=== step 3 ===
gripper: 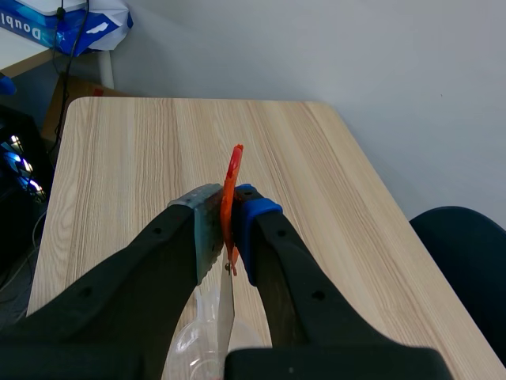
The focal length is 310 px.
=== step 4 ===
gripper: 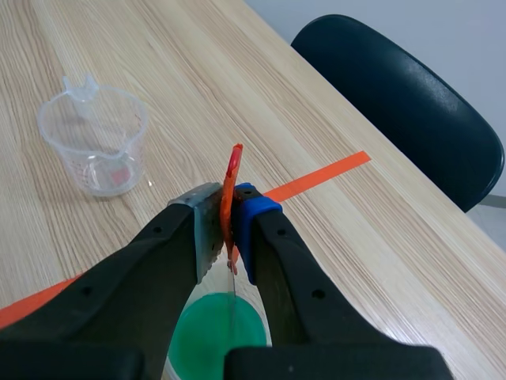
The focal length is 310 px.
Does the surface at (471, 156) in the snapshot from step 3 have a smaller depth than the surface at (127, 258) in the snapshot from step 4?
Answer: nope
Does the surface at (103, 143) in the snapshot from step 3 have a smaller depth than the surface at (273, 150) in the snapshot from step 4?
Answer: nope
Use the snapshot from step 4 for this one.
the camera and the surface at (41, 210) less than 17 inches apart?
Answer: yep
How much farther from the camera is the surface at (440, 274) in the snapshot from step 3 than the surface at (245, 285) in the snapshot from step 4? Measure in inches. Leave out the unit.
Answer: 7.7
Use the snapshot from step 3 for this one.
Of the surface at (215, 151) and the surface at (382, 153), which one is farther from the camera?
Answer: surface at (382, 153)
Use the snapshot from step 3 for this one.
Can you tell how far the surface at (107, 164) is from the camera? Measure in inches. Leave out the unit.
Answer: 20.5
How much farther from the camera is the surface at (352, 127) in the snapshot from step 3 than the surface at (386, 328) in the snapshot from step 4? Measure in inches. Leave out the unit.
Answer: 18.7
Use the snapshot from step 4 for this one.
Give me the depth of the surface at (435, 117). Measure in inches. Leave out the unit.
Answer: 19.0
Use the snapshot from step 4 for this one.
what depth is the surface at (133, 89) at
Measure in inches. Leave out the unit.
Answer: 17.3
